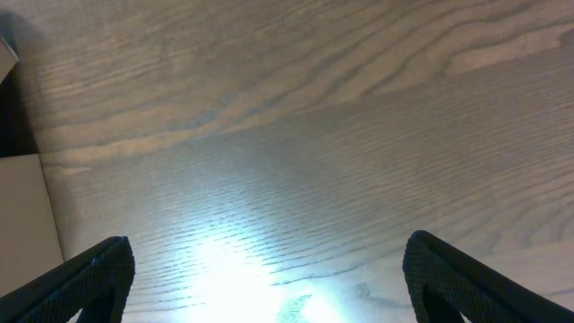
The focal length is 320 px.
### L/R offset to the box located at 6,248 from the tips?
left by 23.0 cm

### Give me the depth of the box located at 6,248.
approximately 28.2 cm

